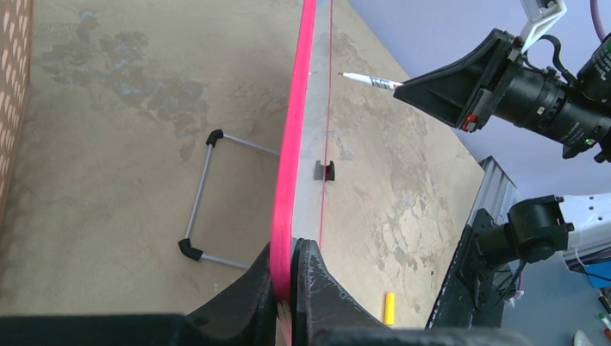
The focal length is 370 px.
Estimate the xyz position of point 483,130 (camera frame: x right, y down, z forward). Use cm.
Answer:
(41.0, -9.7, 84.7)

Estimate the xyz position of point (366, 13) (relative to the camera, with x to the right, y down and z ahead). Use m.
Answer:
(0.141, -0.365, 0.857)

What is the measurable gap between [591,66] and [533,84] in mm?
47

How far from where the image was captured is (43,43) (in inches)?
14.68

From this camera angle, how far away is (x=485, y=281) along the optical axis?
1.979 feet

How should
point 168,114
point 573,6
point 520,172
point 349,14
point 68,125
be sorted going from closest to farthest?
point 68,125
point 168,114
point 573,6
point 349,14
point 520,172

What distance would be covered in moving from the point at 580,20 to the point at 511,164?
1.046ft

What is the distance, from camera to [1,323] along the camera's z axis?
0.117ft

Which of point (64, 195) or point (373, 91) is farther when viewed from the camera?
point (373, 91)

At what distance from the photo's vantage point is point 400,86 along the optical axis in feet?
1.387

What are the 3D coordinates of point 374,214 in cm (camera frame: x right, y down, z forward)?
(10.1, 6.1, 54.1)

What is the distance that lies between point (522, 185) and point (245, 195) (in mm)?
724

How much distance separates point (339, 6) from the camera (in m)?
0.779

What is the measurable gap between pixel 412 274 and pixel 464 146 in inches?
18.64

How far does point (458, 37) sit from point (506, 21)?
0.305 feet

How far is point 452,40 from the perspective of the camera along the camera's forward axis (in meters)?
0.786

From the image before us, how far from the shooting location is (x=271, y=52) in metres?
0.578

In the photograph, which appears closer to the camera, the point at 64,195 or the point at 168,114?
the point at 64,195

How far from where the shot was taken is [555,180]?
32.02 inches

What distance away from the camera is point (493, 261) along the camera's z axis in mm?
613

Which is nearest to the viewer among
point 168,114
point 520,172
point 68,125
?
point 68,125

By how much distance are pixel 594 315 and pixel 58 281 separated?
1013mm

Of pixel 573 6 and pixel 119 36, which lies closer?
pixel 119 36
